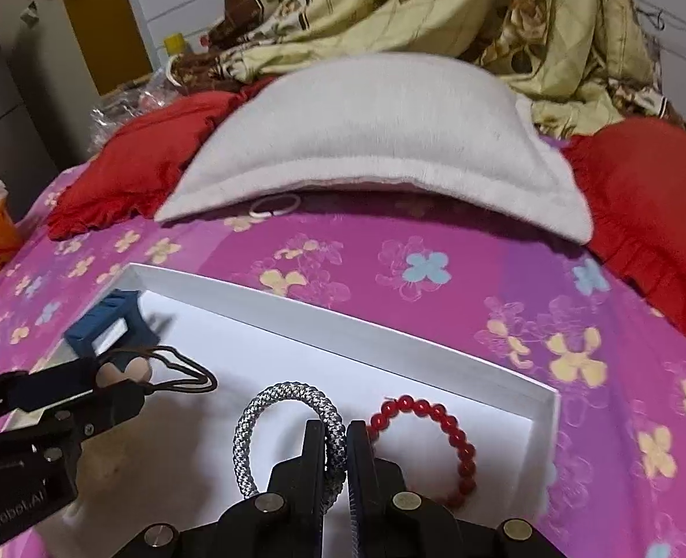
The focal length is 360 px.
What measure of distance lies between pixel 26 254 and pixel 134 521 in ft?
1.85

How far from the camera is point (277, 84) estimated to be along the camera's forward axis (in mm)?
385

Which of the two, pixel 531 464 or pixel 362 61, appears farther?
pixel 362 61

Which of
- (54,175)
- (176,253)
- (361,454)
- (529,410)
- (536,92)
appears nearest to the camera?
(361,454)

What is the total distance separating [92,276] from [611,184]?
555mm

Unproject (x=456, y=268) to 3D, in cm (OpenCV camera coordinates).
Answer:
(8.6, -1.0, 26.3)

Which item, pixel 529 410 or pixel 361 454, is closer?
pixel 361 454

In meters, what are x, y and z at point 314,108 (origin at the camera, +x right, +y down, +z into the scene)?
(-0.025, -0.161, 0.307)

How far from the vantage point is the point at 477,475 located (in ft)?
0.50

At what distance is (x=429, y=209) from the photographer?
321mm

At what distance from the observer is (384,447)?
6.69 inches

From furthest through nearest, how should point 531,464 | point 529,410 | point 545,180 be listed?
1. point 545,180
2. point 529,410
3. point 531,464

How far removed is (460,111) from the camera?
270 millimetres

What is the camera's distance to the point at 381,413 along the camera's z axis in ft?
0.60

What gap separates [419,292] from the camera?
0.25 meters

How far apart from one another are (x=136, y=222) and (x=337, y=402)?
36.8cm

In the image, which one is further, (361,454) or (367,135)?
(367,135)

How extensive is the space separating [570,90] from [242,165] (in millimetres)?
749

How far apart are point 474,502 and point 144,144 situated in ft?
1.73

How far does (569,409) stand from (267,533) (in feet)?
0.61

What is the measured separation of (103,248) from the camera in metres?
0.38

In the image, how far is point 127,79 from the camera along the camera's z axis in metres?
1.00

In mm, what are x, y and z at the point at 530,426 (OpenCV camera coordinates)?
(105, 77, 165)
